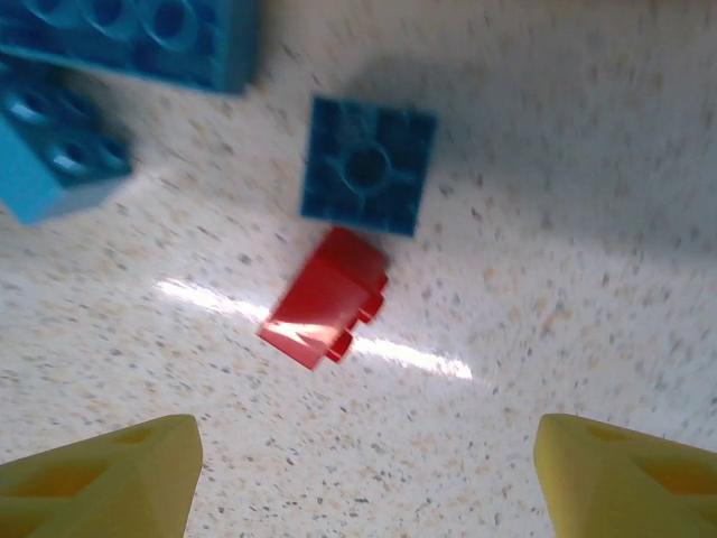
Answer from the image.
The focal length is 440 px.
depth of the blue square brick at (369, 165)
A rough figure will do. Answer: About 0.11m
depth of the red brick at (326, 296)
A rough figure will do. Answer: About 0.12m
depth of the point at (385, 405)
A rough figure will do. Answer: About 0.16m
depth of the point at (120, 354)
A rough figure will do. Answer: About 0.17m
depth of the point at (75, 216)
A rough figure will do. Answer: About 0.15m
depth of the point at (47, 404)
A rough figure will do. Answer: About 0.19m
